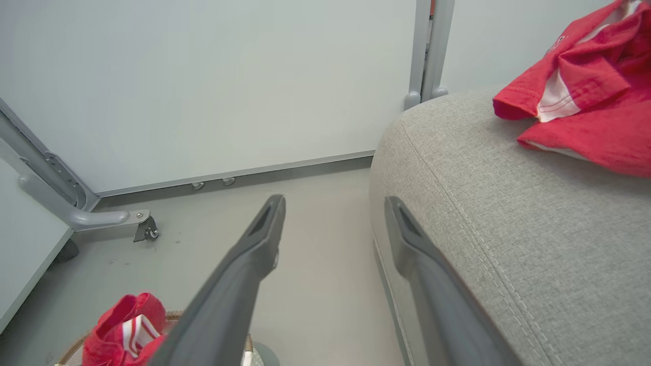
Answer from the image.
The point at <70, 102> from the point at <137, 113>, distance (cm)? A rough figure will do.
=> 14
What depth would a depth sensor at the camera report for the point at <212, 116> (cm)? A rough figure will do.
=> 60
Find the distance between the point at <141, 269> and the camera. (in cm) A rough figure will do.
=> 60
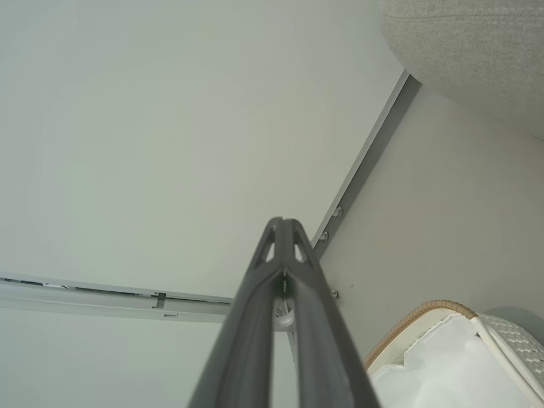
The point at <514, 293> from the point at <81, 165>, distance (cm)? A rough figure will do.
=> 84
What depth would a depth sensor at the camera report for the point at <481, 32> (cm)? A rough figure will do.
=> 19
Find the distance between the point at <491, 271> and the camera. (in cm) A rough figure will do.
=> 44
